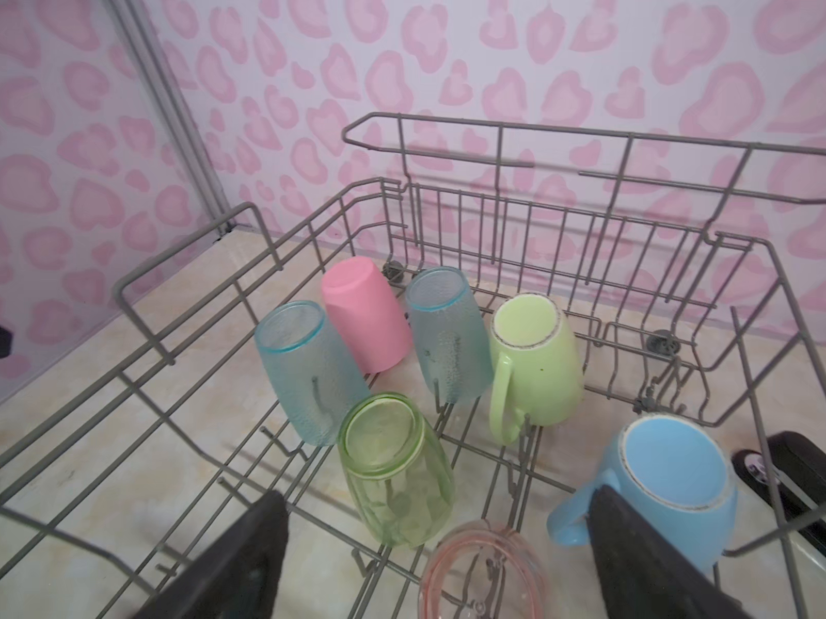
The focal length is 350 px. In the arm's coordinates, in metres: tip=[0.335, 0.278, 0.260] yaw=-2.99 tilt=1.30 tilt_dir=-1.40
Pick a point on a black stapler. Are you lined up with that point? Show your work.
Black stapler: at (817, 467)
Going straight down, the gripper lands at: (442, 607)
Offset right in the image ≈ 0.313 m
Offset up in the image ≈ 0.095 m
Image right, in the arm's axes = (cos(yaw), sin(yaw)) = (cos(-2.99), sin(-2.99)) = (-0.989, -0.151)
Image up, in the arm's axes = (-sin(yaw), cos(yaw)) = (0.151, -0.989)
Move = offset right × image right + offset up × image up = 0.313 × (-0.989, -0.151) + 0.095 × (0.151, -0.989) = (-0.295, -0.141) m
New position = tip + move = (0.335, 0.278) + (-0.295, -0.141) = (0.040, 0.137) m
Length of the move = √((-0.295)² + (-0.141)²) = 0.327 m
Lined up (within 0.02 m)? 0.327 ≥ 0.02, so no
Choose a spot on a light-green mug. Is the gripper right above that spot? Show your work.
Light-green mug: at (534, 359)
Going straight down, the gripper lands at: (442, 607)
Offset right in the image ≈ 0.075 m
Offset up in the image ≈ 0.143 m
Image right, in the arm's axes = (cos(yaw), sin(yaw)) = (cos(-2.99), sin(-2.99)) = (-0.989, -0.151)
Image up, in the arm's axes = (-sin(yaw), cos(yaw)) = (0.151, -0.989)
Move = offset right × image right + offset up × image up = 0.075 × (-0.989, -0.151) + 0.143 × (0.151, -0.989) = (-0.053, -0.153) m
New position = tip + move = (0.335, 0.278) + (-0.053, -0.153) = (0.282, 0.125) m
Length of the move = √((-0.053)² + (-0.153)²) = 0.162 m
Lined up (within 0.02 m)? 0.162 ≥ 0.02, so no
